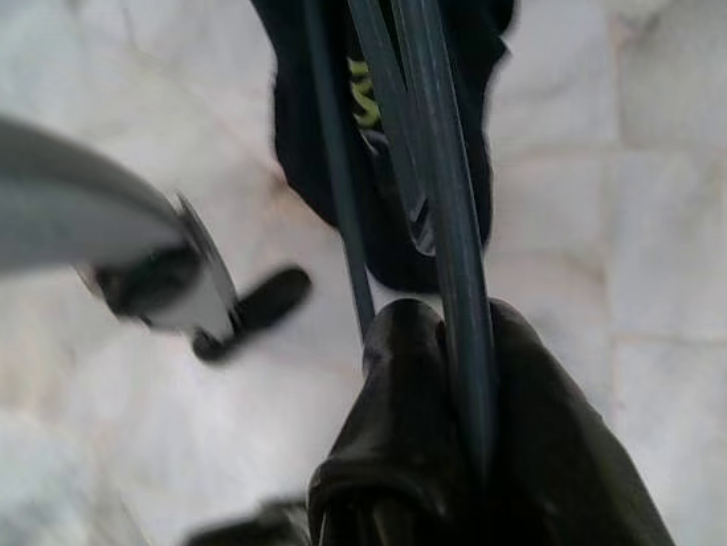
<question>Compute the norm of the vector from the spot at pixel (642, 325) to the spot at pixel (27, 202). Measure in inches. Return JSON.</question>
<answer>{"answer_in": 26.4}</answer>
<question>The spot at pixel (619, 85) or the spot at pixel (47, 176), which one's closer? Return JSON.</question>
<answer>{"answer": "spot at pixel (47, 176)"}</answer>
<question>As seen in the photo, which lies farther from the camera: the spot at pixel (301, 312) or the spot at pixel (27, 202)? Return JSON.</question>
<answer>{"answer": "spot at pixel (301, 312)"}</answer>
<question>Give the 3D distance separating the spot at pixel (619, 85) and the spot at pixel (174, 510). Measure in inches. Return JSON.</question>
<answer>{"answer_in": 33.9}</answer>
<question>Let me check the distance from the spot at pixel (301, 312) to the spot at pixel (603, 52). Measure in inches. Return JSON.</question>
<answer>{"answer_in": 23.3}</answer>
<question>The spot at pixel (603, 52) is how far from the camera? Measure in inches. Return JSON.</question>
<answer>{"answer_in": 30.9}</answer>
